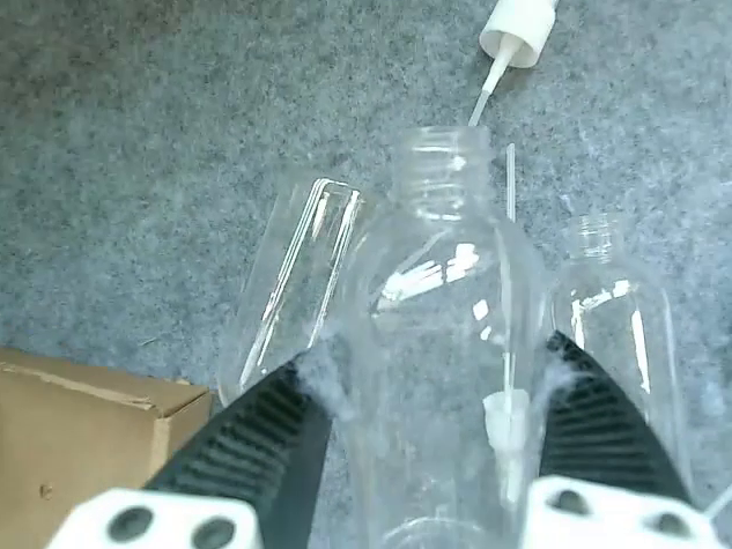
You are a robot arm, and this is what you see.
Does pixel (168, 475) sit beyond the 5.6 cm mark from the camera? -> yes
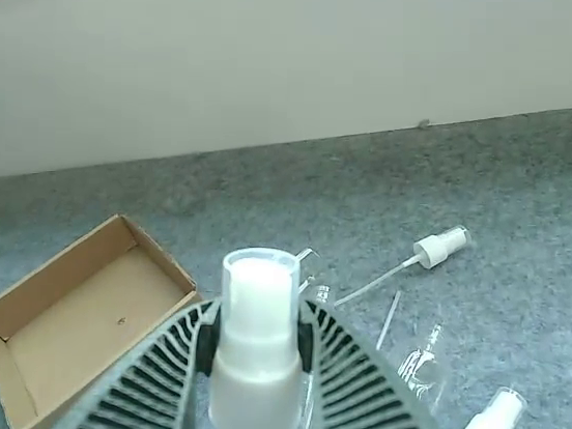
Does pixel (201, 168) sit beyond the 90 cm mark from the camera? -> no
